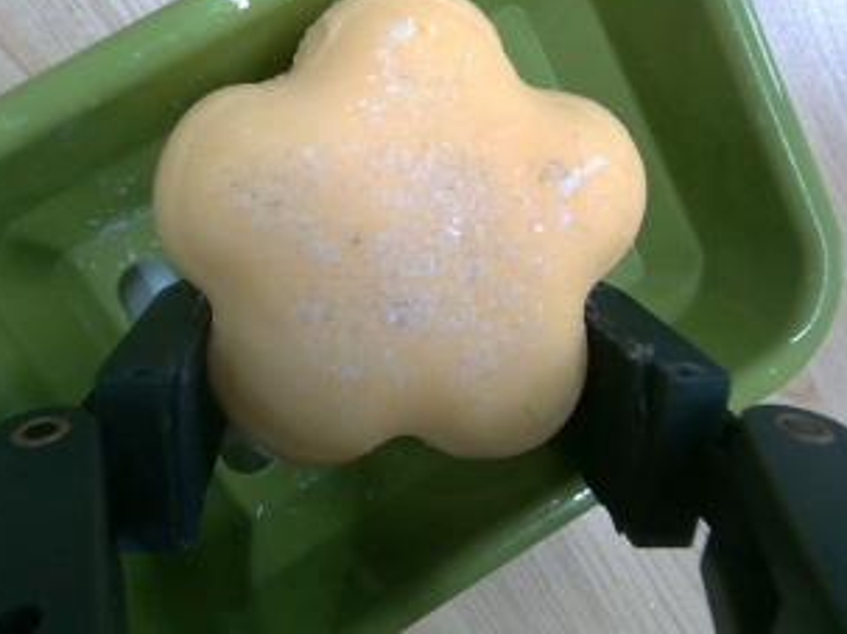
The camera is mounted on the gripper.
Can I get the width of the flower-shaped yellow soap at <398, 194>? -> Side to side, the width of the flower-shaped yellow soap at <398, 194> is about 53 mm.
